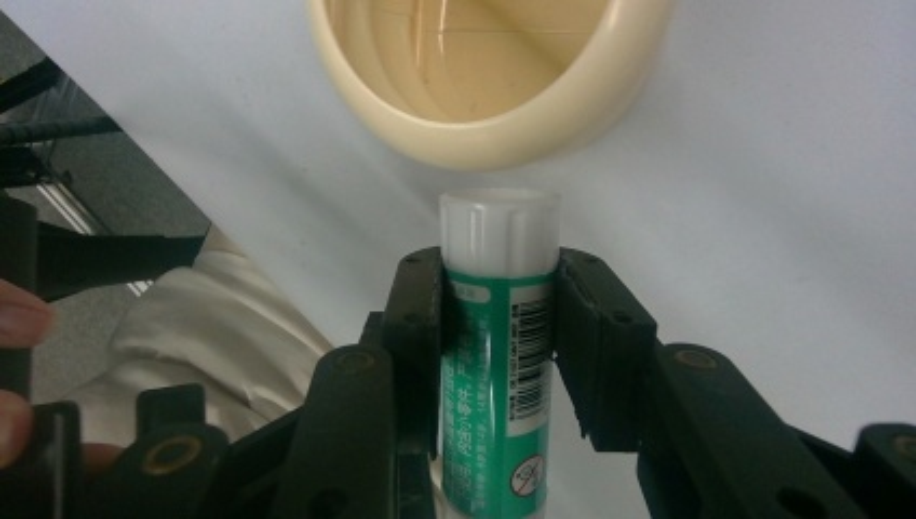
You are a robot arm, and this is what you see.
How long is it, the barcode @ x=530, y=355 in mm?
21 millimeters
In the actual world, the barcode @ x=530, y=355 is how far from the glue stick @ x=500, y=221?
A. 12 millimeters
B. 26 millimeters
B.
